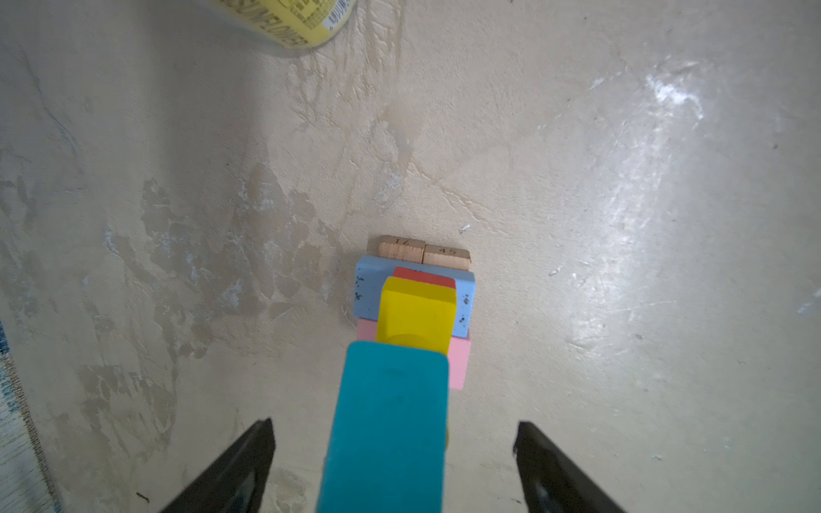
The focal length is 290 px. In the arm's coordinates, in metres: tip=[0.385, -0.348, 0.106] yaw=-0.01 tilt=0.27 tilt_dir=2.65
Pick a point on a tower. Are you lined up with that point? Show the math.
Tower: at (417, 311)
Where the gripper would land: (425, 287)
Offset right in the image: about 0.003 m
Offset up in the image: about 0.019 m, after correcting for the viewing angle (in raw pixels, the point is below the landing spot)
Image right, in the arm's axes = (cos(yaw), sin(yaw)) = (cos(-0.01), sin(-0.01)) = (1.000, -0.010)
Image up, in the arm's axes = (-sin(yaw), cos(yaw)) = (0.010, 1.000)
Move = offset right * image right + offset up * image up = 0.003 * (1.000, -0.010) + 0.019 * (0.010, 1.000) = (0.003, 0.019) m
Goal = tip + move = (0.385, -0.348) + (0.003, 0.019) = (0.388, -0.329) m
Distance to move = sqrt(0.003^2 + 0.019^2) = 0.019 m
Lined up (within 0.02 m)? 0.019 < 0.02, so yes
